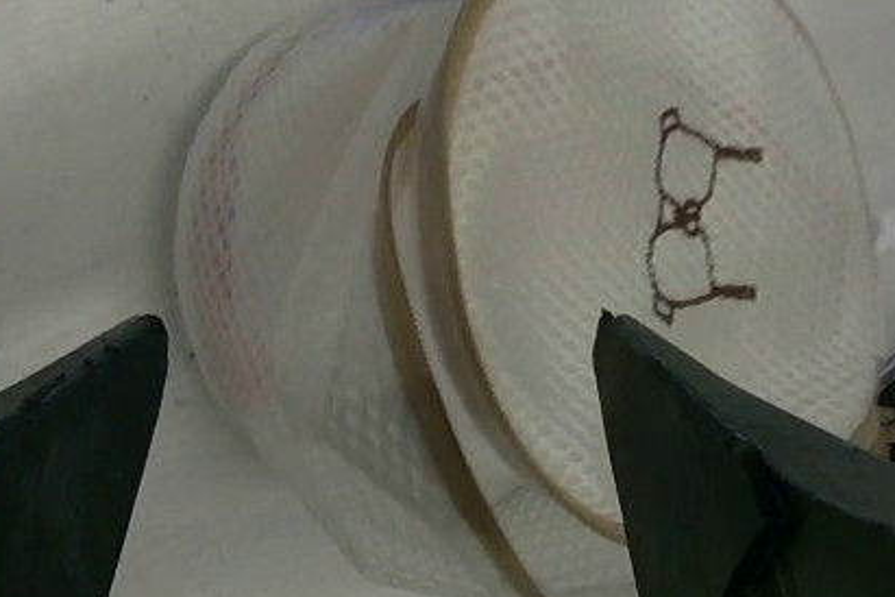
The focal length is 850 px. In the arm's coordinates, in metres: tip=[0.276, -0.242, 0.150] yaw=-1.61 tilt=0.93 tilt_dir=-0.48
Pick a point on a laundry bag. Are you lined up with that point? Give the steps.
Laundry bag: pixel (432, 181)
Where the gripper would land if lowered straight down: (199, 245)
Offset right in the picture: about 0.023 m
Offset up in the picture: about 0.022 m
Picture right, in the arm's axes = (cos(yaw), sin(yaw)) = (cos(-1.61), sin(-1.61)) = (-0.039, -0.999)
Picture up, in the arm's axes = (-sin(yaw), cos(yaw)) = (0.999, -0.039)
Move = offset right * picture right + offset up * picture up = 0.023 * (-0.039, -0.999) + 0.022 * (0.999, -0.039) = (0.021, -0.024) m
Target = tip + move = (0.276, -0.242) + (0.021, -0.024) = (0.297, -0.266) m
Length of the move = sqrt(0.021^2 + (-0.024)^2) = 0.032 m
Lined up (within 0.02 m)? 0.032 >= 0.02, so no
